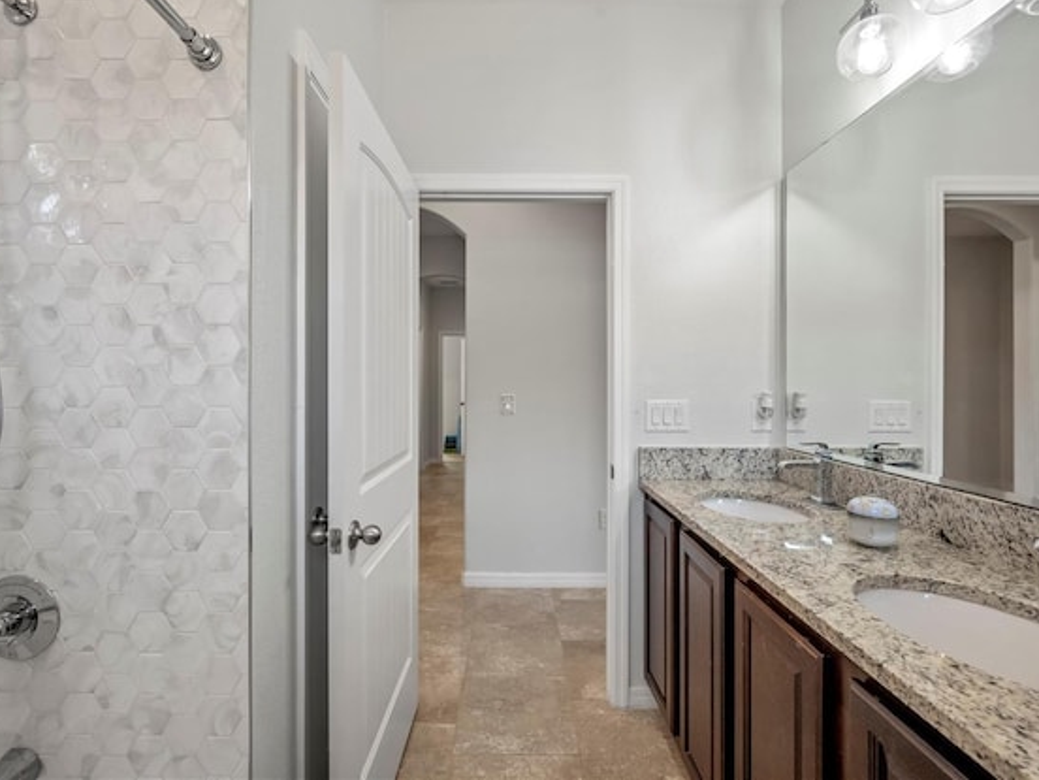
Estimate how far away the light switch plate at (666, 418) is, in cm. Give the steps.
Edge pixels: (645, 415), (688, 415)
Real span ≈ 17.3 cm
Span in the image = 688 - 645 = 43 px
Focal length ≈ 480 px
Distance from the camera = focal length × real span / span in the image = 480 × 17.3 / 43 = 193.1 cm
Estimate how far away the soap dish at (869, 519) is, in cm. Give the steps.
Edge pixels: (847, 522), (899, 522)
Real span ≈ 12.1 cm
Span in the image = 899 - 847 = 52 px
Distance from the camera = focal length × real span / span in the image = 480 × 12.1 / 52 = 111.7 cm
